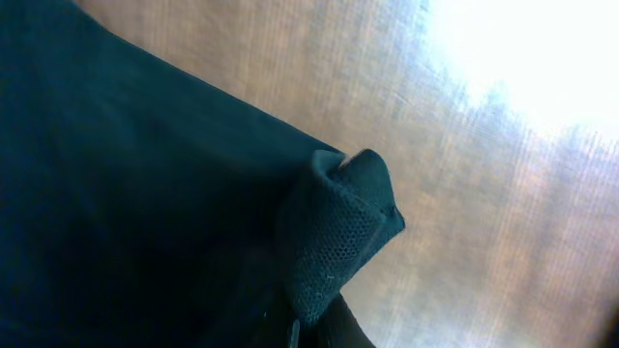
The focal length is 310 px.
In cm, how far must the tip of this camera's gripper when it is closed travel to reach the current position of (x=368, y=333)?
12.4

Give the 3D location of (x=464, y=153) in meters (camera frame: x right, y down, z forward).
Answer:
(0.084, -0.010, 0.165)

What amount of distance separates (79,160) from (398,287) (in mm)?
193

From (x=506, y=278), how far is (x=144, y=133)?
0.219 meters

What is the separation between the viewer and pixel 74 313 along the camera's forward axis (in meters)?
0.184

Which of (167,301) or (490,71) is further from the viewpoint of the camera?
(167,301)

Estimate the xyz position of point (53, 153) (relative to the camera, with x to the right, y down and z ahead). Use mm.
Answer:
(-136, -11, 167)

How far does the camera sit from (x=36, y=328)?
0.185m

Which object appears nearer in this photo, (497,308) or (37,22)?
(37,22)

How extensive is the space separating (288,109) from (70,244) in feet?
0.480

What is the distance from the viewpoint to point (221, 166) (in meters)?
0.169

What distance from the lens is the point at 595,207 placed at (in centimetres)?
17.0

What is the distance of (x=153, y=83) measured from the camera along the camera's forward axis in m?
0.162

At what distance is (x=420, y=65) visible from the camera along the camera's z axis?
15.6cm

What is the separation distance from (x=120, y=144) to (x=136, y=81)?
0.034m

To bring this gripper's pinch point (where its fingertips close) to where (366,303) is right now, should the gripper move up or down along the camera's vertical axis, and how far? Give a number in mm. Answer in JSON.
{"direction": "down", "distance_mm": 44}

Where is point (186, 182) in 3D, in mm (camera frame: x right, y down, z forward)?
(-66, 5, 170)

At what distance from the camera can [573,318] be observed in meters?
0.186

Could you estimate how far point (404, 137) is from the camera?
165 mm

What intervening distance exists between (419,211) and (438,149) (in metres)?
0.036

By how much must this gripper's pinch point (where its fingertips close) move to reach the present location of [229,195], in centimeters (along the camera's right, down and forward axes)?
(-4.2, -2.2, 7.6)

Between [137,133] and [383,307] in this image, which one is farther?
[383,307]

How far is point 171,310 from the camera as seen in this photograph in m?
0.184

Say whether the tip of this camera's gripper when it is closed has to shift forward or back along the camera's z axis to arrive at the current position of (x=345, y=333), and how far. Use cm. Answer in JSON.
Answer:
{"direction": "back", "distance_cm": 3.7}
